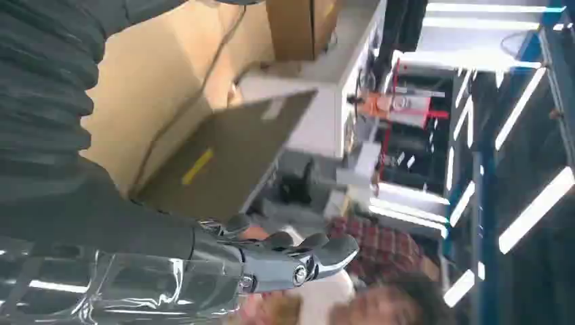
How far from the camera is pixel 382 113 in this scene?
30.10 inches

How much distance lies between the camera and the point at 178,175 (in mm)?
491

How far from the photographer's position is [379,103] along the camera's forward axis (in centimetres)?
75.0
